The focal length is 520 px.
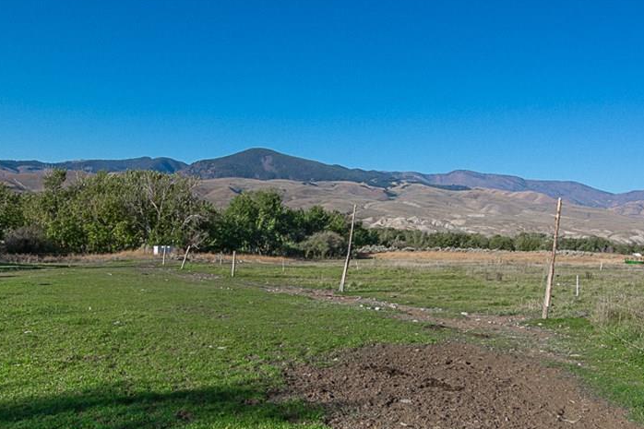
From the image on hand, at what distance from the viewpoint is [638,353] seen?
13656 mm

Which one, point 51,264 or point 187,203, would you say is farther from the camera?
point 187,203

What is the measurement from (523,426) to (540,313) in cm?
1660

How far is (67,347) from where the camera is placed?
11.8 meters

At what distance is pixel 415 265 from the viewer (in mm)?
60313

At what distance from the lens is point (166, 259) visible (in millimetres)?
58841

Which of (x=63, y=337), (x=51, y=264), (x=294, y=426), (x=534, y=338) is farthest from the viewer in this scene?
(x=51, y=264)

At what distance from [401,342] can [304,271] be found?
113ft

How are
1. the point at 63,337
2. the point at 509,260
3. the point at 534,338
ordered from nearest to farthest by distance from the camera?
1. the point at 63,337
2. the point at 534,338
3. the point at 509,260

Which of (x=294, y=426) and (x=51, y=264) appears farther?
(x=51, y=264)

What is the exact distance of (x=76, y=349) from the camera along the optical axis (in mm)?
11651

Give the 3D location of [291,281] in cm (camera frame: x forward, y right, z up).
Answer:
(3730, -229, -495)

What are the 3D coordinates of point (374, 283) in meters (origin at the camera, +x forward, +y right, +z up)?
(37.10, 3.68, -5.02)

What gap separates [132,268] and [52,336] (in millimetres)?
32903

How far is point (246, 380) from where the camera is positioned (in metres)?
9.74

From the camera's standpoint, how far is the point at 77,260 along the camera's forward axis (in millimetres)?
58093

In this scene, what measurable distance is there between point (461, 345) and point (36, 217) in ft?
238

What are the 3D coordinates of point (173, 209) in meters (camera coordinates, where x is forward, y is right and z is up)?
(76.86, -22.37, 0.60)

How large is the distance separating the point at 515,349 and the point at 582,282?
30.2 meters

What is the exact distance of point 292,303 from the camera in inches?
919

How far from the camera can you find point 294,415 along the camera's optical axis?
25.9 ft

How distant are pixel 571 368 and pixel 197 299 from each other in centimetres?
1510

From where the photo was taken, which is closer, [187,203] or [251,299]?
[251,299]
